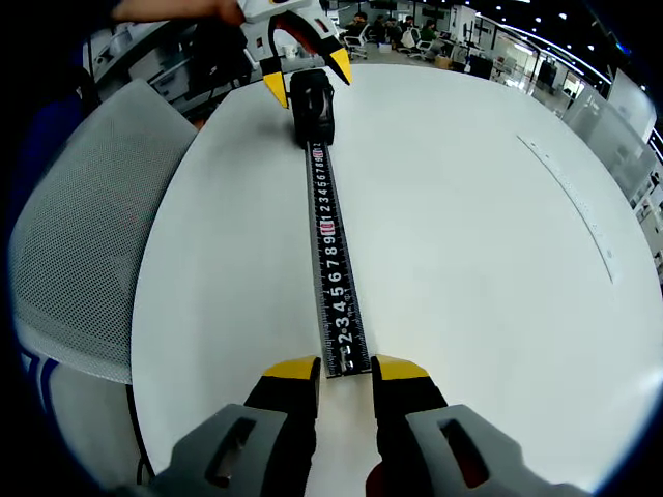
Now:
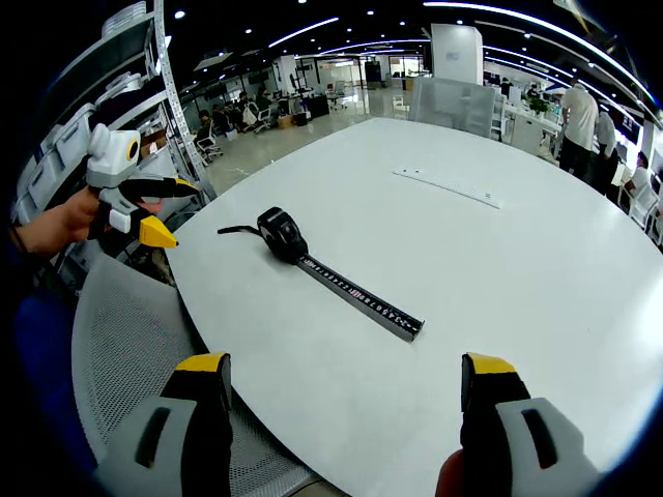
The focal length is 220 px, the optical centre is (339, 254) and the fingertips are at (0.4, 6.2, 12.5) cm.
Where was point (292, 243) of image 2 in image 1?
[315, 118]
